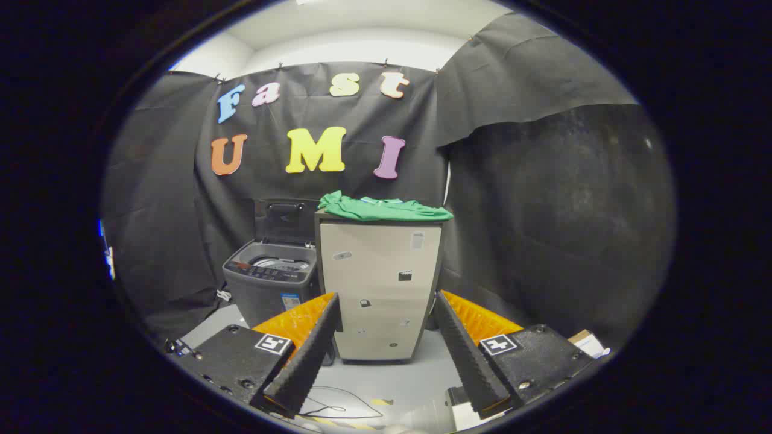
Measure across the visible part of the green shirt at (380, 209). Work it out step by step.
Actual span ≈ 40.3 cm
Edges: (319, 202), (451, 219)
Apparent span = √((451 - 319)² + (219 - 202)²) = 133 px
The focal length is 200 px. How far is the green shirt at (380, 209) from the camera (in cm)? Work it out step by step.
Distance = focal length × actual span / apparent span = 200 × 40.3 / 133 = 60.6 cm
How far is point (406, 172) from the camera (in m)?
1.138
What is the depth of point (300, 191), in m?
1.049
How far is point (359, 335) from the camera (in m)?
0.630
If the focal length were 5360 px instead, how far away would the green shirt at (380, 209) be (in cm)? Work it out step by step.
Distance = focal length × actual span / apparent span = 5360 × 40.3 / 133 = 1624.1 cm
